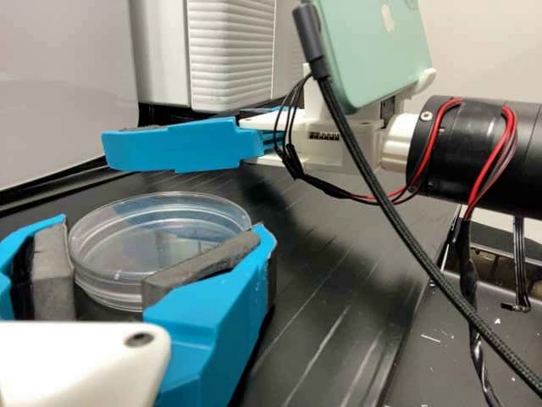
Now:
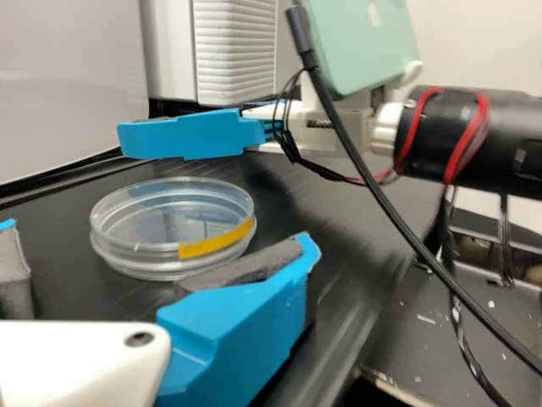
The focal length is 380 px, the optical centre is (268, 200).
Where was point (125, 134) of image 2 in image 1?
[111, 143]
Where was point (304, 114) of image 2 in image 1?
[308, 125]
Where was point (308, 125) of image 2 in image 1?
[311, 136]
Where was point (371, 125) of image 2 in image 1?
[381, 138]
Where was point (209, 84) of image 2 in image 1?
[203, 89]
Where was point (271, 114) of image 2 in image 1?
[272, 125]
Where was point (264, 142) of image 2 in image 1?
[263, 154]
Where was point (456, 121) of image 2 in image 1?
[480, 136]
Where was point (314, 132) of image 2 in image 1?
[318, 144]
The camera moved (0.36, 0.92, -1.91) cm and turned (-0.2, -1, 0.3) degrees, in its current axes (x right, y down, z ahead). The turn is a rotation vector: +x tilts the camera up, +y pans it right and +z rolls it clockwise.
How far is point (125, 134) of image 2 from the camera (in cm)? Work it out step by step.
Same point in image 1: (111, 143)
Lens distortion: small
With the camera's turn undone = (111, 143) rotated by (0.2, 1, -0.3) degrees = (118, 143)
Disparity in y = 143 - 134 = 9 px, too small to triangulate
Depth ≈ 24.2 cm
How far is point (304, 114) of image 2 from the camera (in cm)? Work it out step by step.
Same point in image 1: (308, 125)
Lens distortion: small
With the camera's turn undone = (308, 125) rotated by (0.2, 1, -0.3) degrees = (314, 123)
Disparity in x = 314 - 304 = 10 px
Pixels from centre = 314 - 268 = 46 px
Depth = (focal length · move right - pixels from centre · move ahead) / disparity = (380 · 0.36 - 46 · (-1.91)) / 10 = (136.8 - (-87.86)) / 10 = 224.66 / 10 = 22.5 cm
